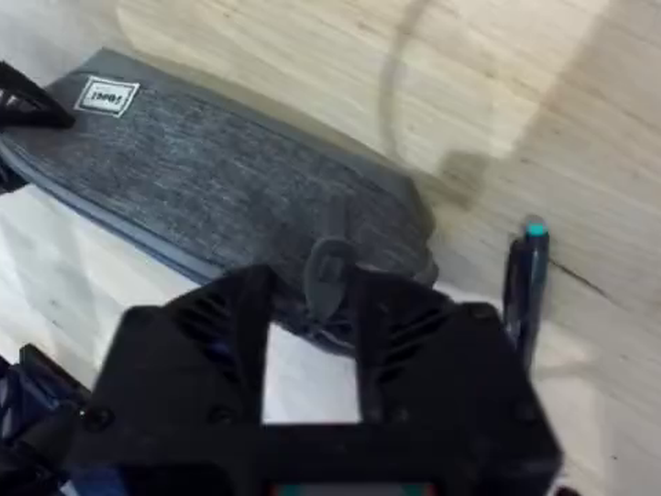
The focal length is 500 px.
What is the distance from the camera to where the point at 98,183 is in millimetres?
218

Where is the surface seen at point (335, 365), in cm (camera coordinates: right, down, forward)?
(0.3, 7.5, 32.4)

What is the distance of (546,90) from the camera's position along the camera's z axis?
203 mm

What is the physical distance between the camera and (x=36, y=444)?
0.448 meters

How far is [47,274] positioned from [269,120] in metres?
0.307

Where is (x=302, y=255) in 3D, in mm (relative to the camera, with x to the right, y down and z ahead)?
(-12, 3, 215)

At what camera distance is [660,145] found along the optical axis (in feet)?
0.638

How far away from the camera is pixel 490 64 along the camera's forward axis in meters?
0.208

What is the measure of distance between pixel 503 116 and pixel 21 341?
53.0 centimetres

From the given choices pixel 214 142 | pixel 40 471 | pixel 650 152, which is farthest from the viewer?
pixel 40 471

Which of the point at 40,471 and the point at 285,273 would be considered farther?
the point at 40,471

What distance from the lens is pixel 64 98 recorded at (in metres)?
0.264

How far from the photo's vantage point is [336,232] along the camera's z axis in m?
0.218

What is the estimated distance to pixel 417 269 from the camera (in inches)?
8.81

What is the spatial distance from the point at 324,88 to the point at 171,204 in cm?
9.3

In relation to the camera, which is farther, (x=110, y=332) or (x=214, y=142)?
(x=110, y=332)

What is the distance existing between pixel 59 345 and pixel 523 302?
1.444 feet

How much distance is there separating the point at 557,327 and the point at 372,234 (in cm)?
10.1

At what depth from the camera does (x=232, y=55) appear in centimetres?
26.0

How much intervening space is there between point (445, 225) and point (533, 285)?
0.157 feet

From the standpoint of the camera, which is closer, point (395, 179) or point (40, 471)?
point (395, 179)

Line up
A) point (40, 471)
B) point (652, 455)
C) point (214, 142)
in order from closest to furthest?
1. point (214, 142)
2. point (652, 455)
3. point (40, 471)

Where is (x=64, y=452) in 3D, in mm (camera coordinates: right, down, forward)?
(-244, 188, 453)
